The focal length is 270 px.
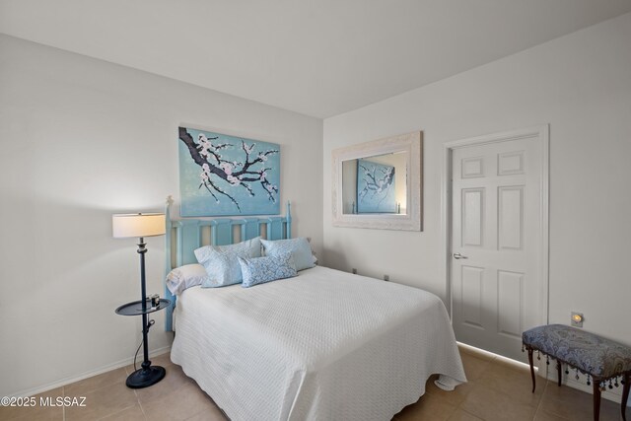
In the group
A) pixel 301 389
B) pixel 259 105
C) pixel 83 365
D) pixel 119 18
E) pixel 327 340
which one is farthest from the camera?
pixel 259 105

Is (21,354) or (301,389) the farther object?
(21,354)

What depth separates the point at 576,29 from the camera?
203 centimetres

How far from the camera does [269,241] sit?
3131mm

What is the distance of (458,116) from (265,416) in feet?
9.50

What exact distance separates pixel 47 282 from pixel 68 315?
317 mm

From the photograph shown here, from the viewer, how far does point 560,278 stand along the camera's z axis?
2156 millimetres

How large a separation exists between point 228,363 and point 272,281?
0.95m

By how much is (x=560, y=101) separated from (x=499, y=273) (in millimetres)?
1499

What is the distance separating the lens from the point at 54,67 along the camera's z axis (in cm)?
218

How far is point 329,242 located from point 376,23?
2.76 metres

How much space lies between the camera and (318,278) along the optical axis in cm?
275

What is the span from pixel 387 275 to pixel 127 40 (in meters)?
3.35

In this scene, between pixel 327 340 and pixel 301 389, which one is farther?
pixel 327 340

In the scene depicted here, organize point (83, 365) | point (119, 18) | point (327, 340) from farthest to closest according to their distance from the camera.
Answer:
point (83, 365)
point (119, 18)
point (327, 340)

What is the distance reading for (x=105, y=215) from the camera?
7.82ft

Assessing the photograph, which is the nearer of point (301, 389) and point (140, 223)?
point (301, 389)

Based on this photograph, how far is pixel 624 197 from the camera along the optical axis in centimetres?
189

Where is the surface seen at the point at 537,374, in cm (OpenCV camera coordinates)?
(184, 135, 227)

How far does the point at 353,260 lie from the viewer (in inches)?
146

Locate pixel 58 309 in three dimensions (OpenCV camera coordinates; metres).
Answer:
(-2.05, 0.79, 2.20)

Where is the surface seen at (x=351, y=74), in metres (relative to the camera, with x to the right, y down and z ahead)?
(0.35, -1.33, 2.69)
